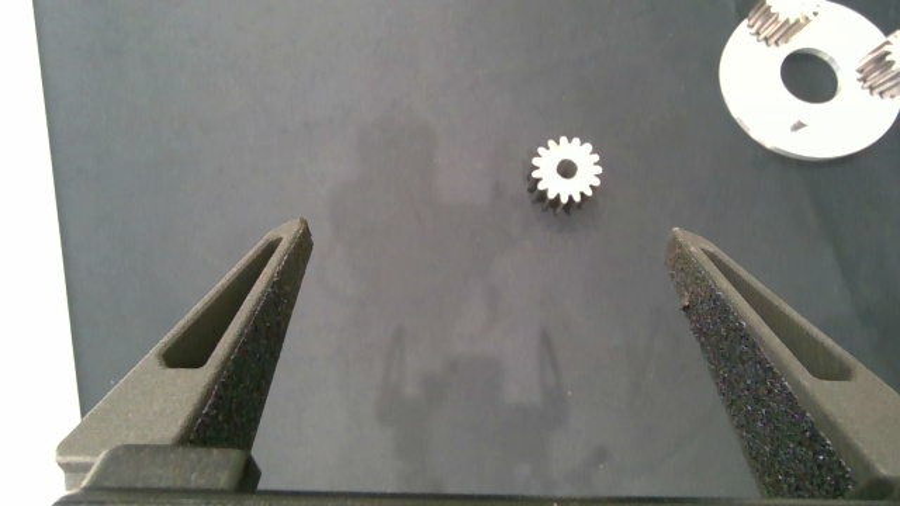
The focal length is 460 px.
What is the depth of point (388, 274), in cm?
35.0
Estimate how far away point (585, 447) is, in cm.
32.5
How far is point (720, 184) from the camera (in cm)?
35.9
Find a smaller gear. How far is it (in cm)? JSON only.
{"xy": [564, 176], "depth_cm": 34.9}
